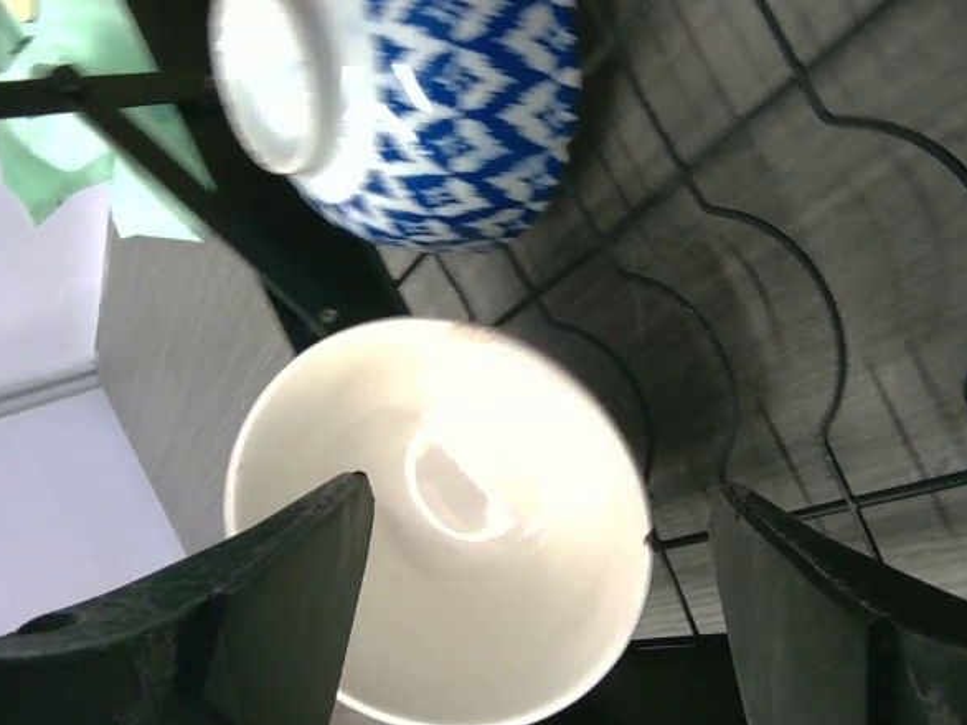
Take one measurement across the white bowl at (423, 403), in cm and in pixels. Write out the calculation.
True size ≈ 11.4 cm
Opposite edges: (328, 338), (570, 703)
Size in the image = √((570 − 328)² + (703 − 338)²) = 438 px
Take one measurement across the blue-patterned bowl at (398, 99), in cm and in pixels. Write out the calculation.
True size ≈ 9.6 cm
Opposite edges: (233, 125), (573, 125)
Size in the image = 573 − 233 = 340 px
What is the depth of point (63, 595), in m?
0.88
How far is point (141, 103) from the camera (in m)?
0.24
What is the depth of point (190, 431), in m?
0.67
